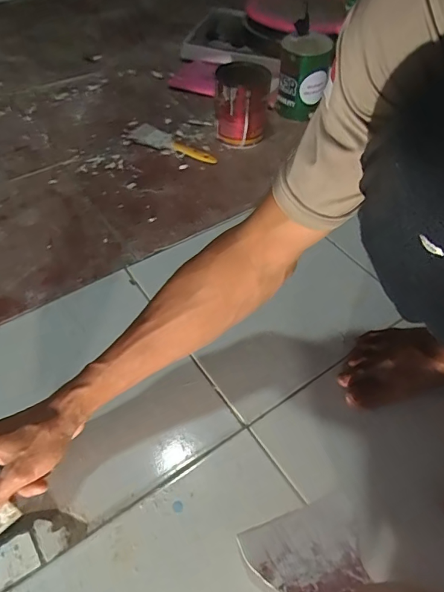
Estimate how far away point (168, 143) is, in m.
0.839
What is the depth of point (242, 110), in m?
0.785
